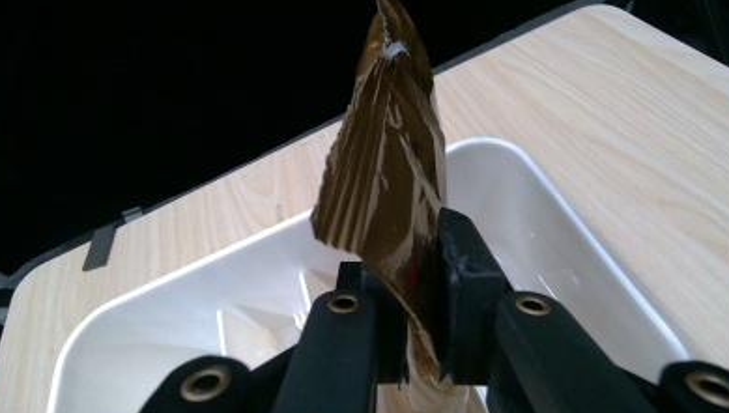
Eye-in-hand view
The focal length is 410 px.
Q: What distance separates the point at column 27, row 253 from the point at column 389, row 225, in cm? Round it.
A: 147
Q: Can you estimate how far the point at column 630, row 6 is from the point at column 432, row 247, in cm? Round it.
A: 125
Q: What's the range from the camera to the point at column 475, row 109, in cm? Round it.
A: 34
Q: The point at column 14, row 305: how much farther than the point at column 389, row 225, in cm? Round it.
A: 28
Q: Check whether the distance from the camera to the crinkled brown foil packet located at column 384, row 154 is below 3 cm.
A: No
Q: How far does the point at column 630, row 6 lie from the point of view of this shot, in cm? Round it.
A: 101
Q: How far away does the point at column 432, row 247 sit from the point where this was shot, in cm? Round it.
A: 9
